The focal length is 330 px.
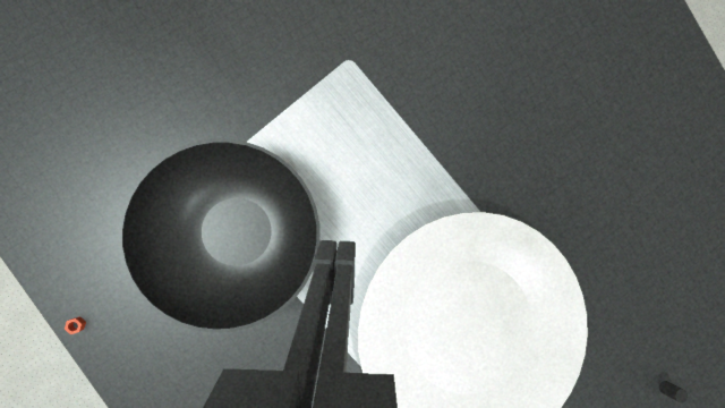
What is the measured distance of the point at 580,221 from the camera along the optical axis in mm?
374

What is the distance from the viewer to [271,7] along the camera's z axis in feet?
1.108

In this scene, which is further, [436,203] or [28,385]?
[28,385]

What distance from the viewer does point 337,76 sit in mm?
342

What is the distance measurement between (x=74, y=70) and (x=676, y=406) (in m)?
0.739

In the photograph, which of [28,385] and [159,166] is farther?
[28,385]

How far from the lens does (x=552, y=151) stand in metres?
0.371

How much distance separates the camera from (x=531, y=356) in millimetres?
355

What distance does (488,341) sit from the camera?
35.2 cm

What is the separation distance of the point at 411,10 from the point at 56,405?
55.88 inches

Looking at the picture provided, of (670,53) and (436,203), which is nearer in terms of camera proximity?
(436,203)

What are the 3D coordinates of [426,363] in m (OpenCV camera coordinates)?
(0.067, 0.166, 0.343)

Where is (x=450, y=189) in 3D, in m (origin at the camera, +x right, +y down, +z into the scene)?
(0.094, -0.015, 0.354)

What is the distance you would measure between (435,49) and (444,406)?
14.82 inches

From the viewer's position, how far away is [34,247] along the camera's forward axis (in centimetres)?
30.8

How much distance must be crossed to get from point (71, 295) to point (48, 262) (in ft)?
0.123

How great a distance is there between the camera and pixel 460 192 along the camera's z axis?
14.00 inches
